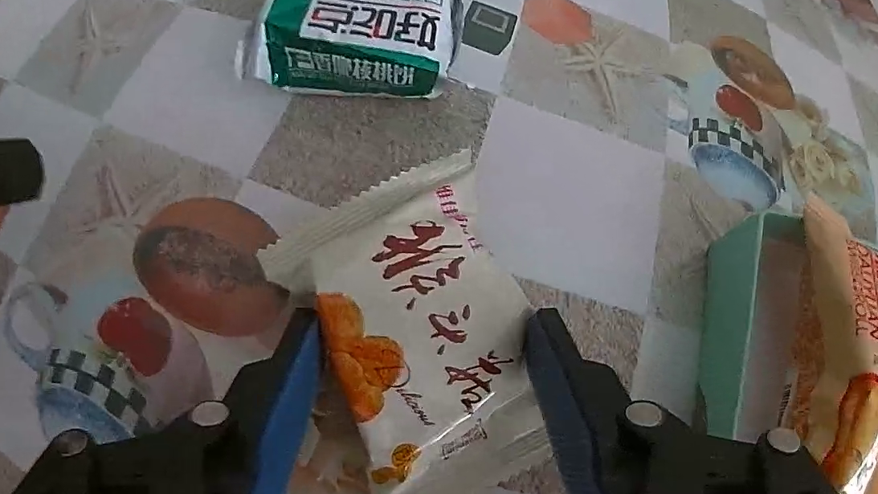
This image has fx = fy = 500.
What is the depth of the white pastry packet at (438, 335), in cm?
12.4
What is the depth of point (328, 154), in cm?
15.7
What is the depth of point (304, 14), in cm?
14.7
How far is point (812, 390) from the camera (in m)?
0.095
